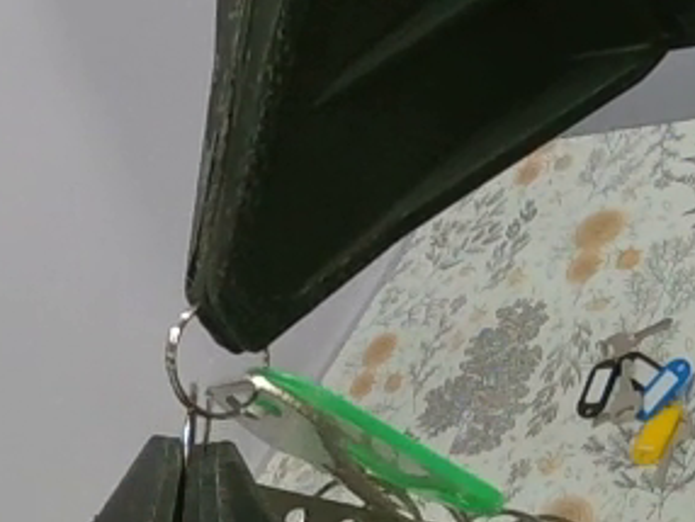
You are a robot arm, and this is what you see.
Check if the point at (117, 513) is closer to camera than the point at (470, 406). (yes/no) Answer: Yes.
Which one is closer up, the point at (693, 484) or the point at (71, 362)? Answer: The point at (693, 484).
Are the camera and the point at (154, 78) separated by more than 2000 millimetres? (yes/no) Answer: No.
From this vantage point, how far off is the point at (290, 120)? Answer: 133 millimetres.
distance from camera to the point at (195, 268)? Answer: 139 millimetres.
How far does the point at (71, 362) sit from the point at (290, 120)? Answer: 720 millimetres.
